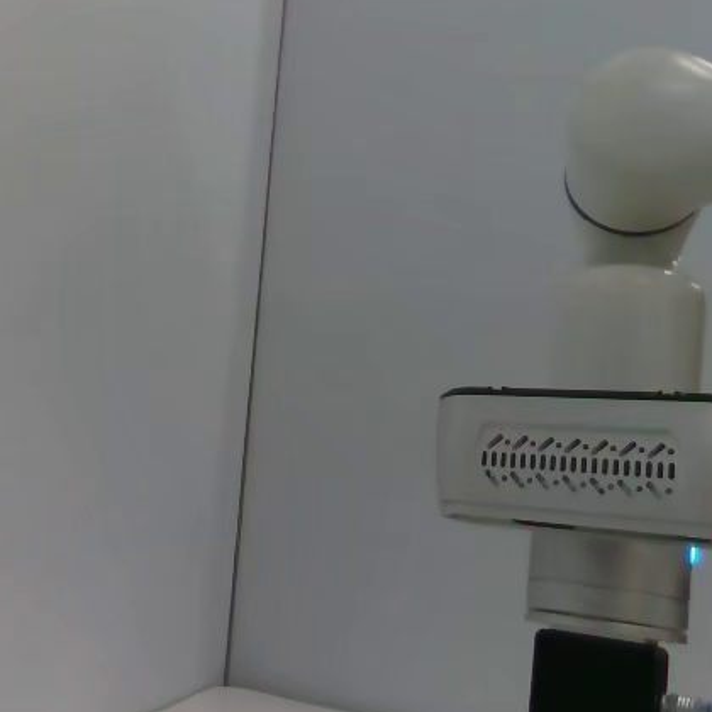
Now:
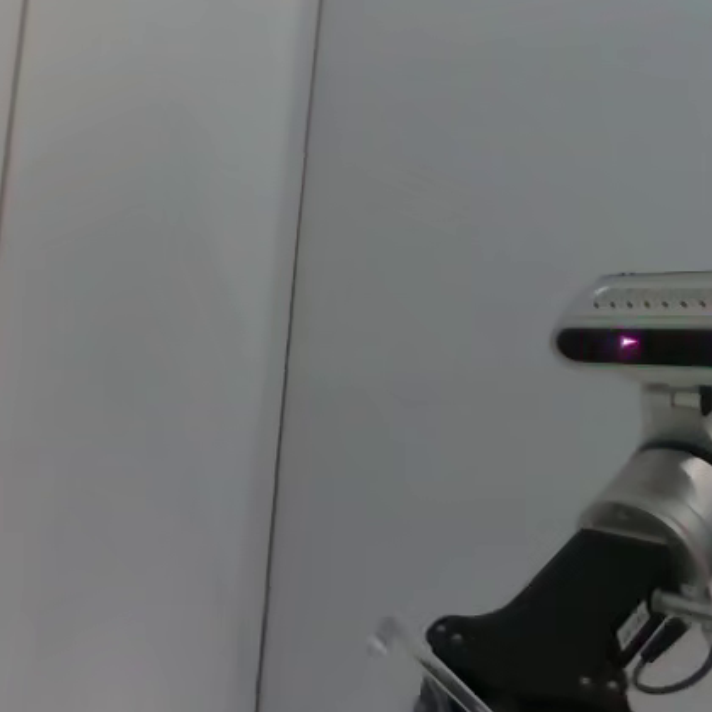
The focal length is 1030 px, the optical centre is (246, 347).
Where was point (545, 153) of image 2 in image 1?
[526, 68]
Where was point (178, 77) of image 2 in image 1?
out of view
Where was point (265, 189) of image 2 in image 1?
[238, 105]
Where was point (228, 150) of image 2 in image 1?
[198, 62]
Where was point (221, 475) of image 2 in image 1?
[193, 400]
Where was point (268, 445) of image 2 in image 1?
[242, 369]
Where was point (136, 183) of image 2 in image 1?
[102, 95]
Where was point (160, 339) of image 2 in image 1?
[129, 260]
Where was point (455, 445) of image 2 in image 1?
[430, 368]
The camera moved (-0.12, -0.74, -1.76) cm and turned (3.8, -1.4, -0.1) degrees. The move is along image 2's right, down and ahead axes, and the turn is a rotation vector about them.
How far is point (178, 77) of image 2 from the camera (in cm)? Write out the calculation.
Match in image 1: out of view, so can't triangulate
Estimated depth: about 73.9 cm
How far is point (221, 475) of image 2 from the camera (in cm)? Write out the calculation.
Match in image 1: (193, 400)
Lens distortion: small
Corrected for the turn = (193, 400) rotated by (-3.8, 1.4, 0.1) degrees = (218, 469)
Disparity in y = 469 - 475 = -6 px, too small to triangulate
Estimated depth: about 81.8 cm
